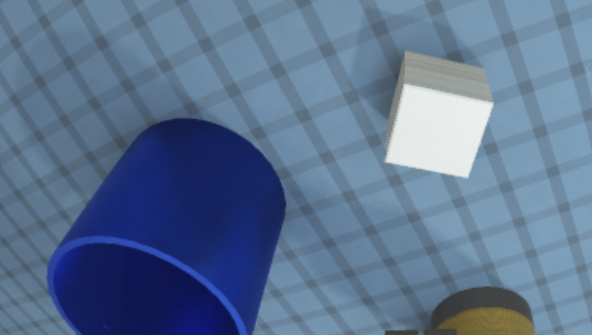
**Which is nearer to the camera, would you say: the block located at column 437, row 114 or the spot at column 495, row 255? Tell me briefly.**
The block located at column 437, row 114, I think.

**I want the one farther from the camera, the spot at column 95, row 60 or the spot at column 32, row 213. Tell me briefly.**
The spot at column 32, row 213 lies farther out.

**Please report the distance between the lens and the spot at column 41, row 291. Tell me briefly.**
Its depth is about 34.6 cm.

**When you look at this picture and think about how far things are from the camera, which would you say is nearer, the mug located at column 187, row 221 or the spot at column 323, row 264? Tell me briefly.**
It's the mug located at column 187, row 221.

